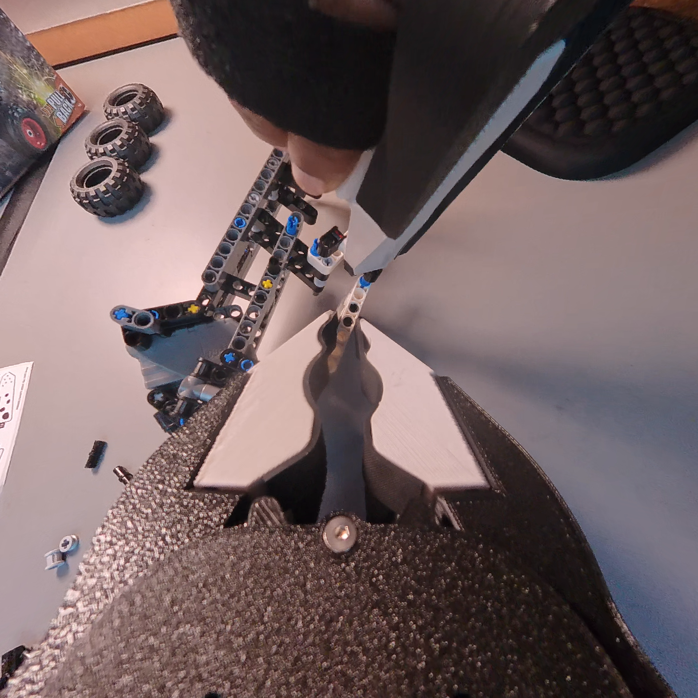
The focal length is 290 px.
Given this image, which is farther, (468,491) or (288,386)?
(288,386)

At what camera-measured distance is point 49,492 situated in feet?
0.579

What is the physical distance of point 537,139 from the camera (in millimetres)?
207

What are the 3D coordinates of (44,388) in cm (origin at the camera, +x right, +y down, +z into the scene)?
(-21.4, 2.8, 20.6)

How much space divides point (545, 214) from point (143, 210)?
32.9 cm

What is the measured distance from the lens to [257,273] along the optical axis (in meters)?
0.218

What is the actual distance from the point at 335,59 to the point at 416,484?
0.080 meters

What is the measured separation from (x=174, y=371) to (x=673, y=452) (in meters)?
0.235

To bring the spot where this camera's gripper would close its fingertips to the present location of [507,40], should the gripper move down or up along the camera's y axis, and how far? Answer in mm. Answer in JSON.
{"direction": "up", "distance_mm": 18}

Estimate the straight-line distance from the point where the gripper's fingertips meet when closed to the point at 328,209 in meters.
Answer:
0.126

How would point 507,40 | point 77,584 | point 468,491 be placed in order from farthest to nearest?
point 77,584 > point 468,491 > point 507,40

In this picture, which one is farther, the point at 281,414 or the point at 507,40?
the point at 281,414

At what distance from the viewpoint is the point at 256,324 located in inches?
5.46

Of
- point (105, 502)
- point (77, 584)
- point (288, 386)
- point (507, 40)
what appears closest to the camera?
point (507, 40)

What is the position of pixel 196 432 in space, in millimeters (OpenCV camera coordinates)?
(-40, 22, 76)

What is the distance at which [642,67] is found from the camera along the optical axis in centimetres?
21.1

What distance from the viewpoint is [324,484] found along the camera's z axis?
0.154 metres

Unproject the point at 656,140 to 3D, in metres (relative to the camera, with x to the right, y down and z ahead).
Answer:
(0.209, -0.142, 0.199)

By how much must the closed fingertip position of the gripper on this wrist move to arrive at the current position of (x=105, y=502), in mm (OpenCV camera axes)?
(-141, 103, 17)

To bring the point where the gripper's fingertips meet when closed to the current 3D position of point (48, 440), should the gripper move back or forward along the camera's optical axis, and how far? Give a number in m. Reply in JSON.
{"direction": "forward", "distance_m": 0.037}

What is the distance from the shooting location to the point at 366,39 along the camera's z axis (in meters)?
0.045

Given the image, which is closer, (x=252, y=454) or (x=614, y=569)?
(x=252, y=454)

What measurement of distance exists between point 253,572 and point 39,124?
49.4 centimetres

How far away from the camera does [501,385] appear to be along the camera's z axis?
0.163m

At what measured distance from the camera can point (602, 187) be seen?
0.662ft

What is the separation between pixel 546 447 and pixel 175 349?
7.31 inches

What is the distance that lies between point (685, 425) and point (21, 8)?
0.865m
